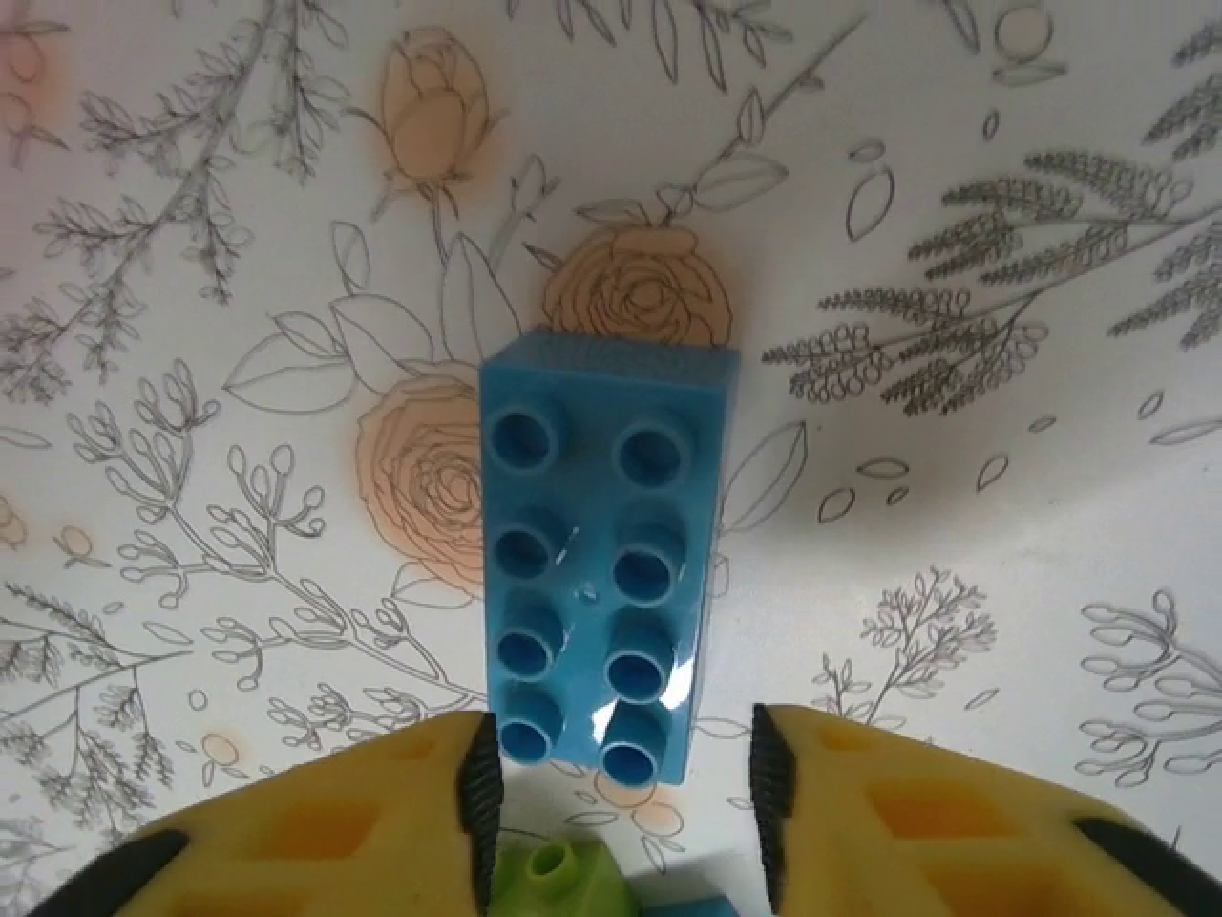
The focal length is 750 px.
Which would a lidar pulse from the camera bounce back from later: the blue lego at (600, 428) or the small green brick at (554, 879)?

the small green brick

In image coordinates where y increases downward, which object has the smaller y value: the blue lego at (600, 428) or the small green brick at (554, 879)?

the blue lego

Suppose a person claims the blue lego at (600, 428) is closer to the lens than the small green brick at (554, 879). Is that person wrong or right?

right

